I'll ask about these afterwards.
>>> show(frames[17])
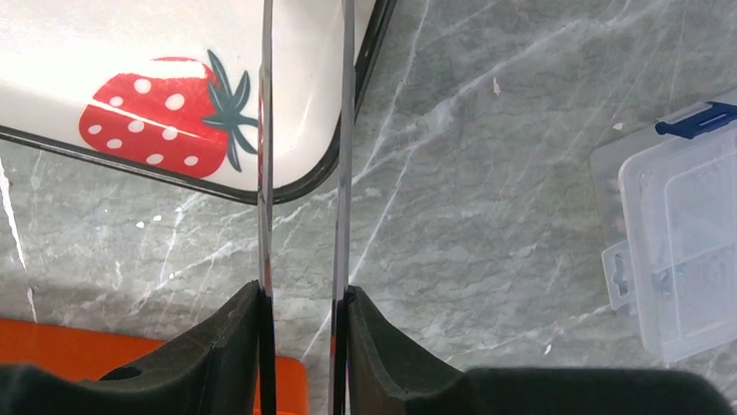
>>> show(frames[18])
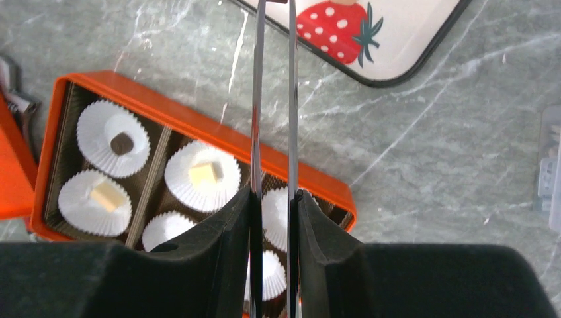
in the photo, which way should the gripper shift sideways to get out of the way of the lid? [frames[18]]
right

